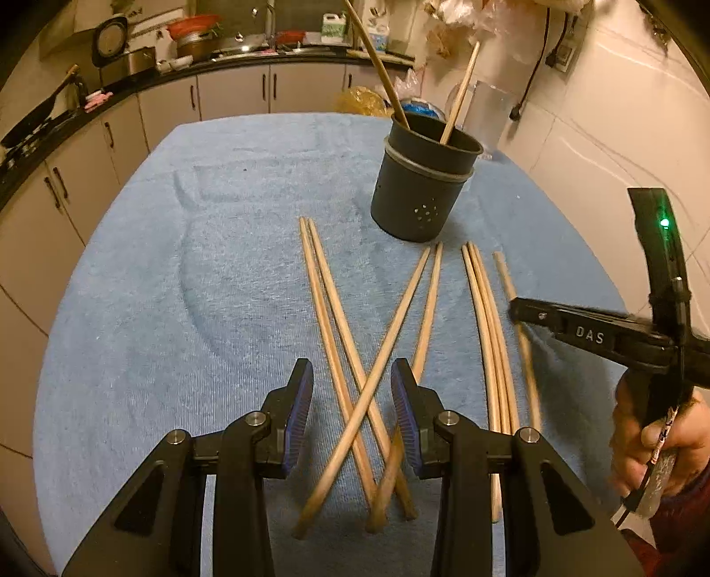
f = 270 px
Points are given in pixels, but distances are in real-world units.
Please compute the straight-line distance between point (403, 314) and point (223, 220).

18.2 cm

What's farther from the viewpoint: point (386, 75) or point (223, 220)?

Point (223, 220)

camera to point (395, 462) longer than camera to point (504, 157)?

No

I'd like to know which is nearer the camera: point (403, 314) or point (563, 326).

Point (563, 326)

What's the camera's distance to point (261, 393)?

14.8 cm

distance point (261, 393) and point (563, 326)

18.4 cm

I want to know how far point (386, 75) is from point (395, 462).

26.7 cm

